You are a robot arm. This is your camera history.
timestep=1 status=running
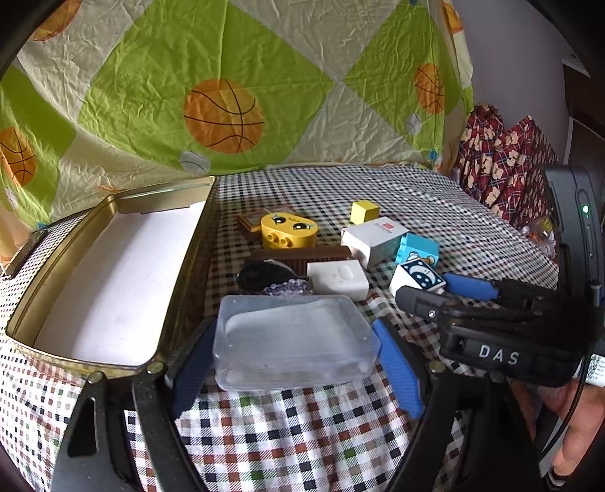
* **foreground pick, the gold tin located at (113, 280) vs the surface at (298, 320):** the surface at (298, 320)
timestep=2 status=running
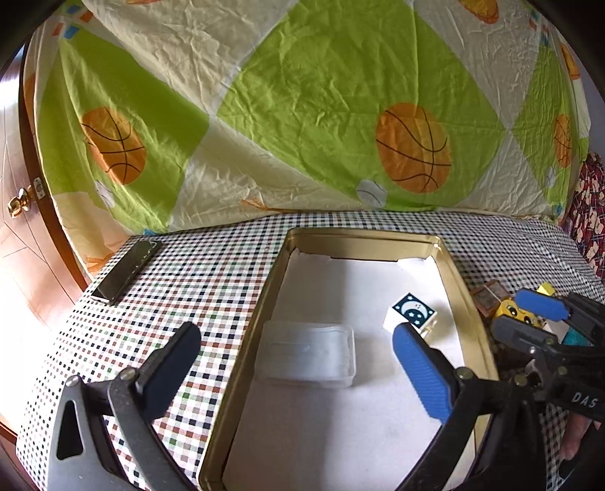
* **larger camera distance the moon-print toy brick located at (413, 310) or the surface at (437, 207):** the surface at (437, 207)
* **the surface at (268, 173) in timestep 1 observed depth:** 468 mm
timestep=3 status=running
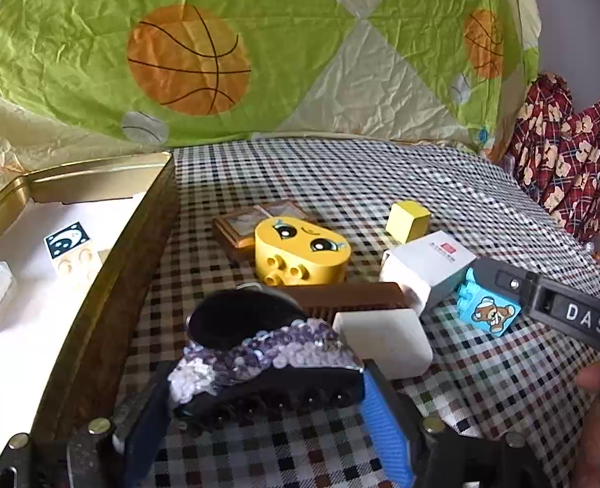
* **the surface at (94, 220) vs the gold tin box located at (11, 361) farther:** the surface at (94, 220)
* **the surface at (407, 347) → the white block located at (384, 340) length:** 13 mm
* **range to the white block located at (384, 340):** 144 mm
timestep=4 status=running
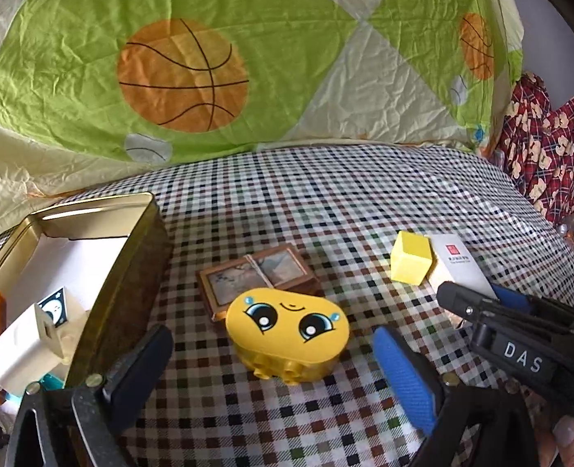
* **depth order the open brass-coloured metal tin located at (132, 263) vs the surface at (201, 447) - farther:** the open brass-coloured metal tin located at (132, 263)
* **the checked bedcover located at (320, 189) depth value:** 274 mm
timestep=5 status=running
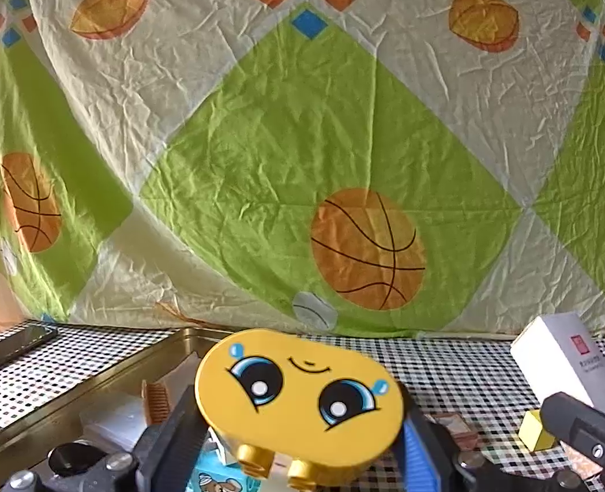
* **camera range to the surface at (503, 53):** 415 mm
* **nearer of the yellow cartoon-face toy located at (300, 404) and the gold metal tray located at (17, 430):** the yellow cartoon-face toy
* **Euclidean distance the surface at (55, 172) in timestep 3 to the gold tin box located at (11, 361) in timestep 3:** 208 mm
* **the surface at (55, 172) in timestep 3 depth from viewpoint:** 231 mm
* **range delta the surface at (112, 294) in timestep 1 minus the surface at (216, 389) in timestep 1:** 48 mm
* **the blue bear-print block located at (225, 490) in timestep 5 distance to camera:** 169 mm
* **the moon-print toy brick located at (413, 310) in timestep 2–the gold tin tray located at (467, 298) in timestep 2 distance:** 60 mm
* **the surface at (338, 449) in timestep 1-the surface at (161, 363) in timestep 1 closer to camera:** the surface at (161, 363) in timestep 1
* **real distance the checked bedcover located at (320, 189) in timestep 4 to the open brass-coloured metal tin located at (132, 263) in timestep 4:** 205 mm
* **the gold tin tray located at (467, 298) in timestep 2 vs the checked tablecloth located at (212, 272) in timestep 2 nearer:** the gold tin tray
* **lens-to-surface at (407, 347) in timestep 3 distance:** 141 mm
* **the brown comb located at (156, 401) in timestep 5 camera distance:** 228 mm
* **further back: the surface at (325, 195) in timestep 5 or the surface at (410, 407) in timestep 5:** the surface at (325, 195) in timestep 5
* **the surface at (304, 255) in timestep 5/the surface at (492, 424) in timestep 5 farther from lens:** the surface at (304, 255) in timestep 5
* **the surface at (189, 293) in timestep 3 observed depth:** 181 mm
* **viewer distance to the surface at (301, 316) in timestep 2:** 229 mm
